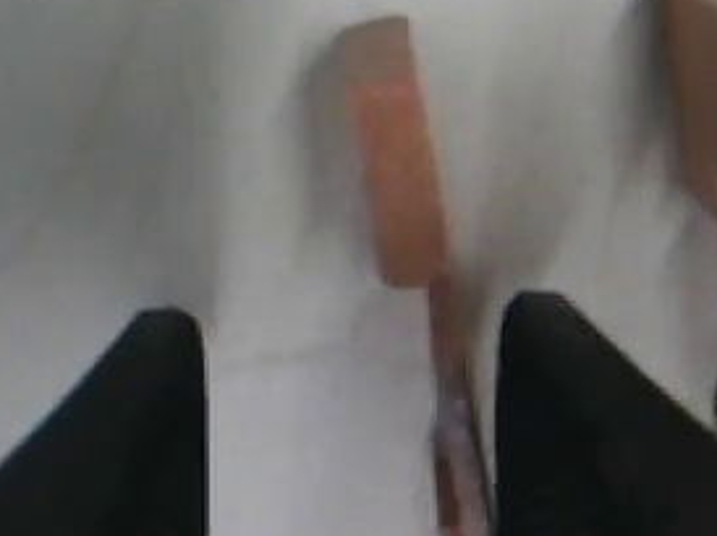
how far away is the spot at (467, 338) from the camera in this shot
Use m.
About 0.144 m from the camera.
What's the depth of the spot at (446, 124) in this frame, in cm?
The spot at (446, 124) sits about 13.5 cm away.
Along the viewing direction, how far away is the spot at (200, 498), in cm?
11.6 cm from the camera.
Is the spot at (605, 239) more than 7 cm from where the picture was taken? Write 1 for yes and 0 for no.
1
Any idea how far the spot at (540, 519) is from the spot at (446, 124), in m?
0.045 m
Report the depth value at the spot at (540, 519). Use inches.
The depth is 4.2 in.
